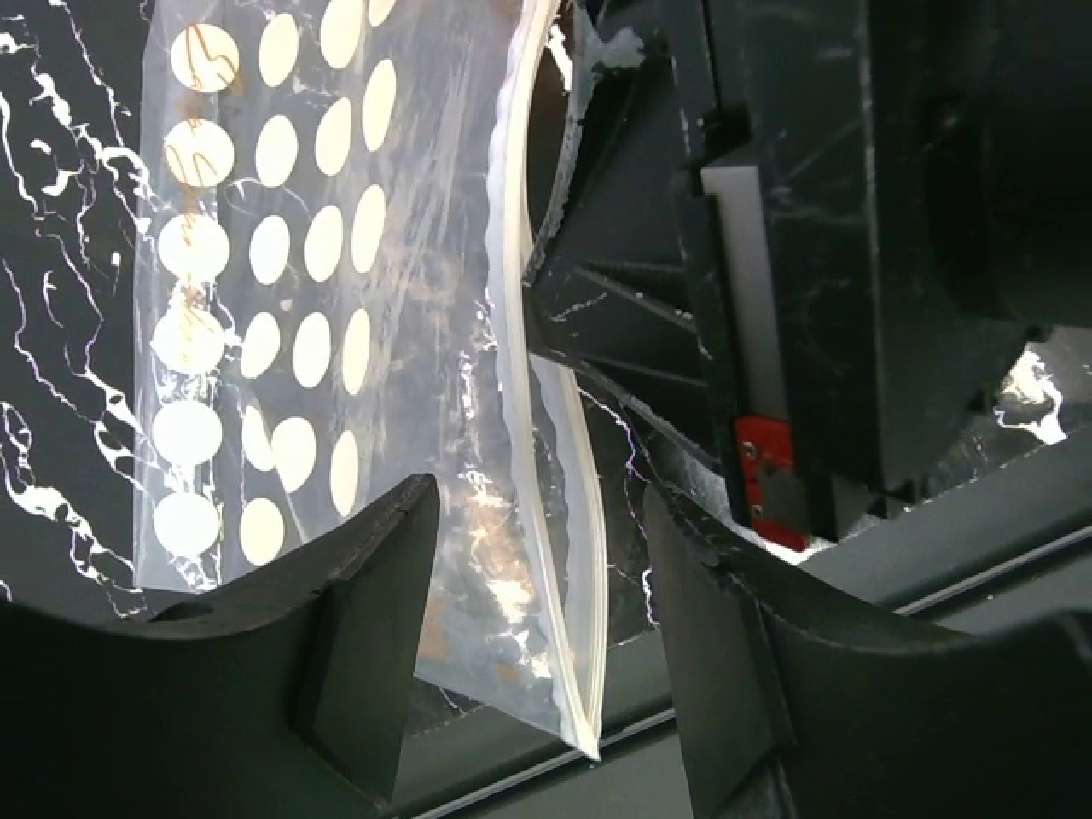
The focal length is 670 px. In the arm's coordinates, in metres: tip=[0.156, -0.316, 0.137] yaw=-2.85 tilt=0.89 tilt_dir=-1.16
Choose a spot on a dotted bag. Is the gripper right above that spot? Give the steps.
Dotted bag: at (331, 255)
Where the gripper would land: (585, 466)
Gap right in the picture ~ -0.113 m
Gap up in the picture ~ 0.090 m
Picture right, in the arm's axes = (cos(yaw), sin(yaw)) = (cos(-2.85), sin(-2.85)) = (-0.958, -0.287)
Picture up, in the arm's axes = (-sin(yaw), cos(yaw)) = (0.287, -0.958)
Move = gap right * picture right + gap up * picture up = -0.113 * (-0.958, -0.287) + 0.090 * (0.287, -0.958) = (0.134, -0.054) m
Goal = tip + move = (0.156, -0.316) + (0.134, -0.054) = (0.290, -0.370) m
Distance to move = sqrt(0.134**2 + (-0.054)**2) = 0.144 m
Lined up (within 0.02 m)? 0.144 >= 0.02, so no
